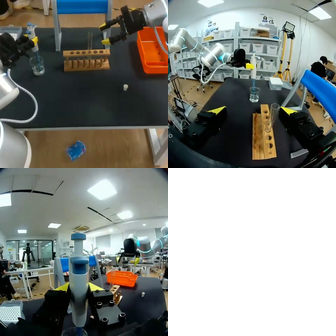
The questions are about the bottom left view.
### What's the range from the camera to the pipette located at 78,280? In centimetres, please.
8.9 cm

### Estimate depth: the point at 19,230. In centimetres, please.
301.4 cm

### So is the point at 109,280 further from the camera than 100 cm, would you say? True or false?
false

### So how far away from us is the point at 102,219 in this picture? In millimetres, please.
3238 mm

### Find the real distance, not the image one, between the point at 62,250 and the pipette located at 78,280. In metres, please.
4.835 m

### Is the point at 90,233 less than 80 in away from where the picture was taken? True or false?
false

